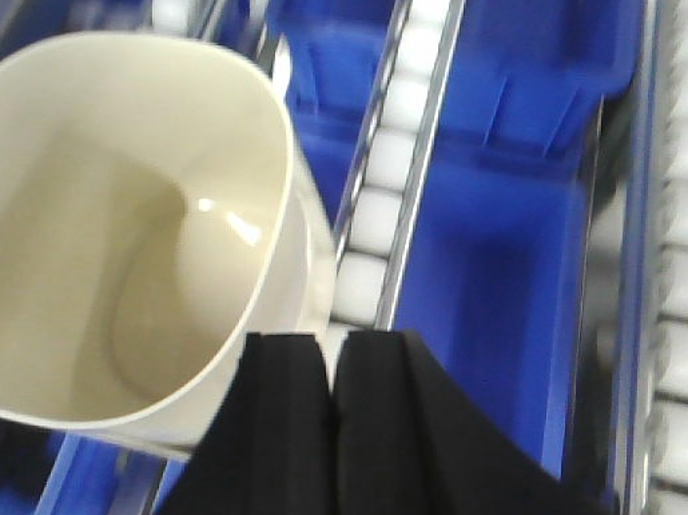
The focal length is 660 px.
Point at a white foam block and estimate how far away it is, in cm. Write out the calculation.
Pixel: (390, 154)
Endpoints: (369, 154), (410, 164)
Apparent size = sqrt((410 - 369)^2 + (164 - 154)^2) = 42 px
Actual size: about 2.1 cm
Depth = focal length * actual size / apparent size = 660 * 2.1 / 42 = 33.0 cm
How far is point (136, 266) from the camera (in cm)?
34.4
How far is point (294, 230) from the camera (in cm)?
22.2
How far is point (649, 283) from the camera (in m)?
0.308
